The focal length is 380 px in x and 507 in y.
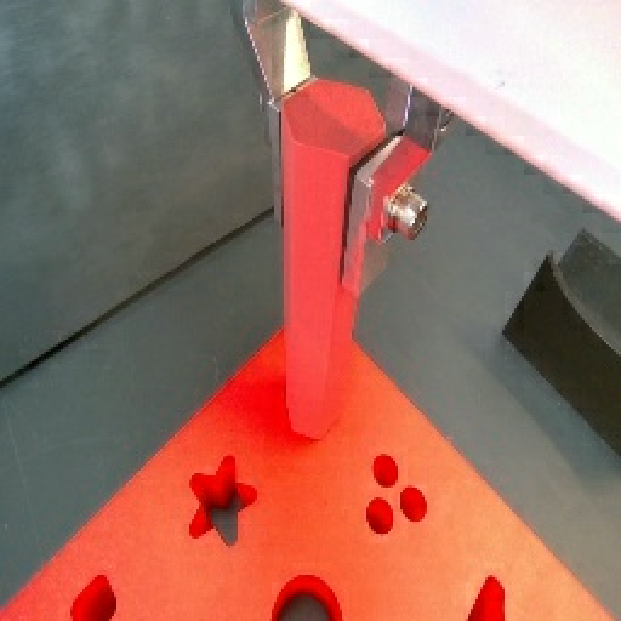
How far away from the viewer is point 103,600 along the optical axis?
200 millimetres

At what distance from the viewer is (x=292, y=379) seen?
203mm

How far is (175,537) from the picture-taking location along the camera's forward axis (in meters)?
0.201

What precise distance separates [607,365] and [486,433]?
0.088 metres

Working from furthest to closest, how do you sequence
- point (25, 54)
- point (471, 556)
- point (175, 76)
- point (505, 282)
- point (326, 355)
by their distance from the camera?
point (505, 282)
point (175, 76)
point (25, 54)
point (471, 556)
point (326, 355)

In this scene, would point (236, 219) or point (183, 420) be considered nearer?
point (183, 420)

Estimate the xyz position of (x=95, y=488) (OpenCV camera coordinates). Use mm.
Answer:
(-143, 91, 260)

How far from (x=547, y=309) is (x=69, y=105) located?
0.388m

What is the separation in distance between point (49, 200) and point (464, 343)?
34.9 cm

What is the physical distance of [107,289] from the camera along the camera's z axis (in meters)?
0.320

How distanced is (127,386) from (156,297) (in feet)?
0.223

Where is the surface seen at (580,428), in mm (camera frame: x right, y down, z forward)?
(216, 67, 292)

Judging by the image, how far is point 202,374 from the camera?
303mm

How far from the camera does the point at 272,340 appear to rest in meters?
0.260

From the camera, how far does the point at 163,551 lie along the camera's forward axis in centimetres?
19.8

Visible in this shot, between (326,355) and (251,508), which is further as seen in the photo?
(251,508)

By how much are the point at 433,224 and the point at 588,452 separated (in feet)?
0.655

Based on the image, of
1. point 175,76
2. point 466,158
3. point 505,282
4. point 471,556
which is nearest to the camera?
point 471,556

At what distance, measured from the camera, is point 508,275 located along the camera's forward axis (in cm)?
36.3

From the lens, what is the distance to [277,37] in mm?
118

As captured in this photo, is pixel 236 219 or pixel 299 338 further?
pixel 236 219

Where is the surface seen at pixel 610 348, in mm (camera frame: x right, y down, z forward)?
(211, 18, 258)

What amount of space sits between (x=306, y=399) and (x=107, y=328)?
0.668 ft
